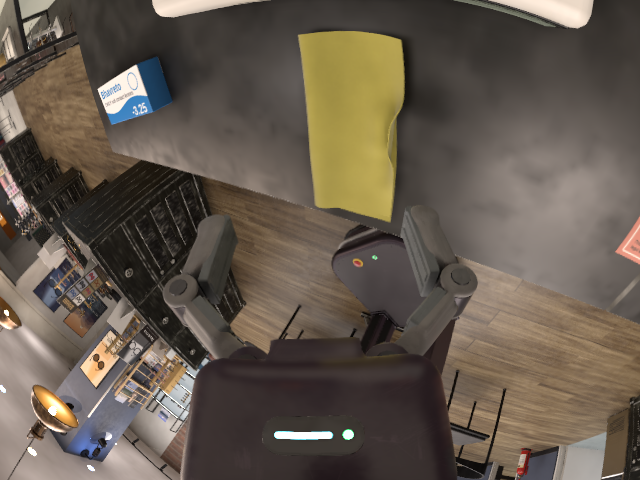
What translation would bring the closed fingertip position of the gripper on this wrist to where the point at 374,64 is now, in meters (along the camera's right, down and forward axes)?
(0.032, -0.093, 0.025)

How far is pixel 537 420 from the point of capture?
2011 mm

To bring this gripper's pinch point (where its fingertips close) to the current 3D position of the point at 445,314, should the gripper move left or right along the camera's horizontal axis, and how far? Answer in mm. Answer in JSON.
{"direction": "right", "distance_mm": 38}

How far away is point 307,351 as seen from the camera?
63mm

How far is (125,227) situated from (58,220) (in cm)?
203.4

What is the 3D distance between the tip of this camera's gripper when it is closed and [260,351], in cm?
6.2

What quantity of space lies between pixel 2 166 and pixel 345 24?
7.70m

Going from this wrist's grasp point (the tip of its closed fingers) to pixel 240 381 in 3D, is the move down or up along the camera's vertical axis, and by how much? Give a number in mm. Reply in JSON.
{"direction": "down", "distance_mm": 37}

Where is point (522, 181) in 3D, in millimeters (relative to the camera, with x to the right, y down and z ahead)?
(124, -36, 147)

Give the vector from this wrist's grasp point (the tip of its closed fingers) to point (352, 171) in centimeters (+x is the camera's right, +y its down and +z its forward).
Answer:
(2.4, -4.2, 8.4)

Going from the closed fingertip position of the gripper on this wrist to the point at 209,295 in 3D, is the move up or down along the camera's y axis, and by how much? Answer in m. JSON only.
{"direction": "down", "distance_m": 0.027}

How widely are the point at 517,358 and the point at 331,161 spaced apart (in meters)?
2.11

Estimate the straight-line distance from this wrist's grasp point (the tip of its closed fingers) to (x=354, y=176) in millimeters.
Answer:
98

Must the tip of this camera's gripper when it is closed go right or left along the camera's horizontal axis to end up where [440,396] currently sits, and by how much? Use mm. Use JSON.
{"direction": "right", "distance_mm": 26}

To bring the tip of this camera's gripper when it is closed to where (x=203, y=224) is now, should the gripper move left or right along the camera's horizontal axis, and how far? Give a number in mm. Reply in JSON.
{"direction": "left", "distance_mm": 45}

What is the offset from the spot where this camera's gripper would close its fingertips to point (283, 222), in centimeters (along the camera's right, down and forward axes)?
(-22.1, -9.9, 165.4)

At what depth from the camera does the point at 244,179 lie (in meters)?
0.27

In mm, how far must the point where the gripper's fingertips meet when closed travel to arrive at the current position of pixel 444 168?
102

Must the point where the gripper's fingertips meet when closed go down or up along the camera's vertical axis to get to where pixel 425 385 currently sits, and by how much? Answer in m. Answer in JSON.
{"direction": "down", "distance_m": 0.037}

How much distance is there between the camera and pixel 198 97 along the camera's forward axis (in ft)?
0.73
